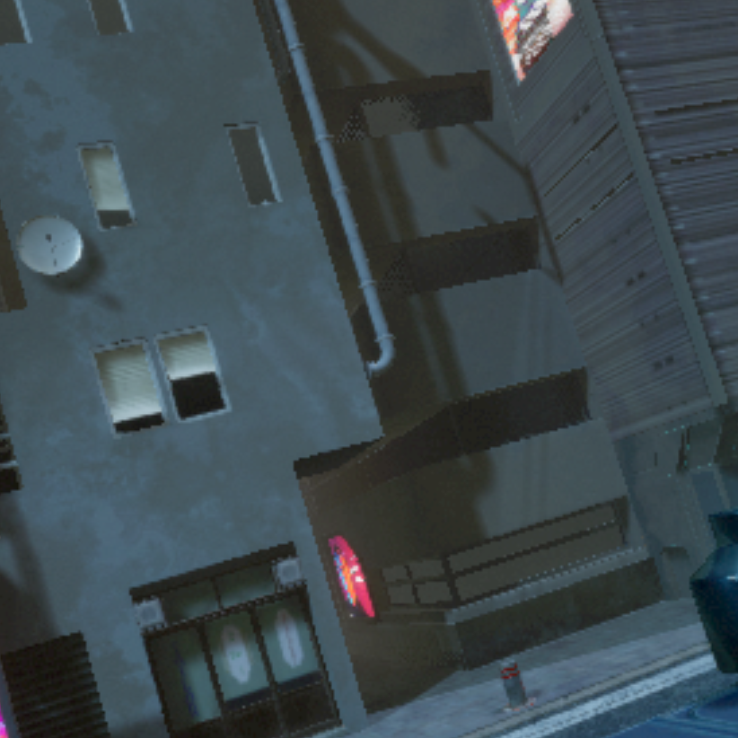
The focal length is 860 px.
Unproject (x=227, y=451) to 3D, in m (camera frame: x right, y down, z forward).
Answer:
(-2.05, 1.24, 12.34)

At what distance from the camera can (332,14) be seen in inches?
657

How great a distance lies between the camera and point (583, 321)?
16.1 metres

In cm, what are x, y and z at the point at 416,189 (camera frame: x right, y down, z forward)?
(84, -314, 1619)

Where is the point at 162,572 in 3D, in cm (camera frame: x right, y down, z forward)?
(-286, 285, 1160)

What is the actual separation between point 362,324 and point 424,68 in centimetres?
520

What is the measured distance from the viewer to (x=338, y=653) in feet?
39.3

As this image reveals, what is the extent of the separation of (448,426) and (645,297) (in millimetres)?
4115

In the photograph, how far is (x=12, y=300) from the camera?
16504 mm

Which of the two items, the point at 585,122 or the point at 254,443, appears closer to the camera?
the point at 254,443

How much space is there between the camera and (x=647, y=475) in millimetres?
15146

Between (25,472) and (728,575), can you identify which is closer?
(728,575)

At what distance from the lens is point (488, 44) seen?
17.3 meters

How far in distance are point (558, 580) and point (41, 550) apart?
865cm

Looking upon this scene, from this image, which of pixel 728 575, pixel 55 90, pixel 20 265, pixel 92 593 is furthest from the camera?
pixel 55 90

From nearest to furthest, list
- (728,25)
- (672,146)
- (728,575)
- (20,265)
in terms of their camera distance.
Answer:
1. (728,575)
2. (20,265)
3. (672,146)
4. (728,25)

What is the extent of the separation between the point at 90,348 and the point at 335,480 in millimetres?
12236

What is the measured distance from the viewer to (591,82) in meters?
14.7

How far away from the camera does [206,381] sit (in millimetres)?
12682

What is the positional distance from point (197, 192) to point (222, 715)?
25.2 feet

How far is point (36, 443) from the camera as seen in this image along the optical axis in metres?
11.6

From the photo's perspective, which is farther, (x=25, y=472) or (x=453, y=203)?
(x=453, y=203)

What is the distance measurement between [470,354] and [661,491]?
4087 mm
